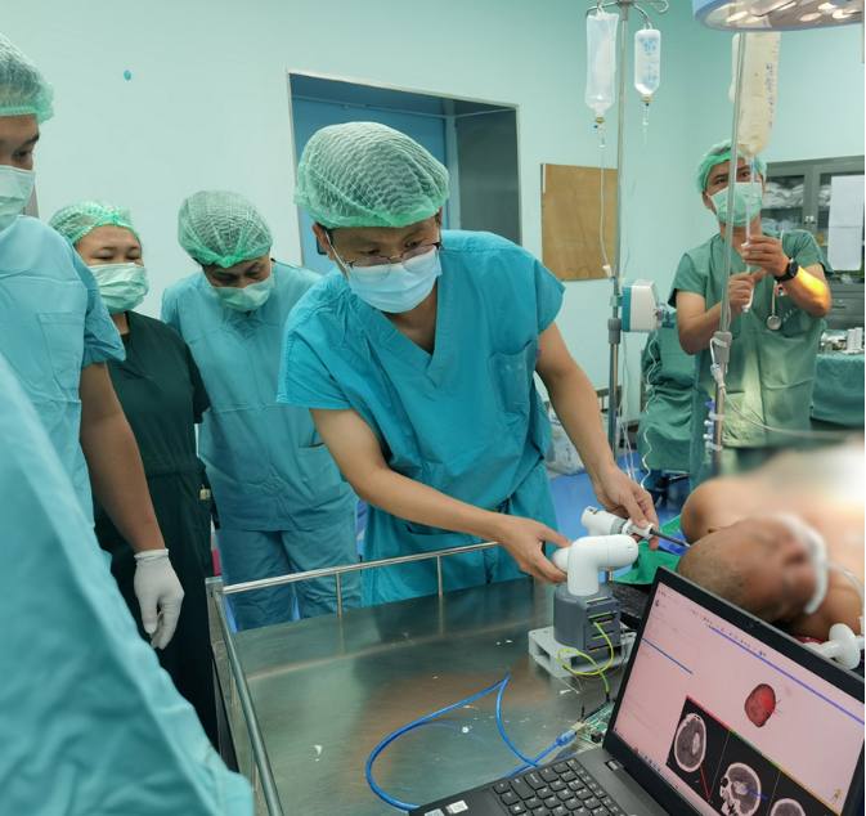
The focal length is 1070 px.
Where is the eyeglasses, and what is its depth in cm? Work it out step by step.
Position in the image: (384, 258)
Edge pixels: (340, 260), (440, 249)
Size in the image = √((440 − 340)² + (260 − 249)²) = 101 px
Real size ≈ 15.4 cm
Distance = focal length × real size / size in the image = 1070 × 15.4 / 101 = 163.1 cm
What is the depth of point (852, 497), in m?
0.851
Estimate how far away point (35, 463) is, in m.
0.781
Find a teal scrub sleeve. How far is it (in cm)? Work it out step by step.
Position in the image: (97, 322)
Edge pixels: (71, 247), (106, 362)
Size in the image = √((106 − 71)² + (362 − 247)²) = 120 px
Real size ≈ 18.5 cm
Distance = focal length × real size / size in the image = 1070 × 18.5 / 120 = 165.0 cm
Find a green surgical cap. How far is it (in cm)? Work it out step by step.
Position in the image: (368, 178)
Edge pixels: (297, 170), (447, 185)
Size in the image = √((447 − 297)² + (185 − 170)²) = 151 px
Real size ≈ 22.4 cm
Distance = focal length × real size / size in the image = 1070 × 22.4 / 151 = 158.7 cm
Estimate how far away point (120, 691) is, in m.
0.782
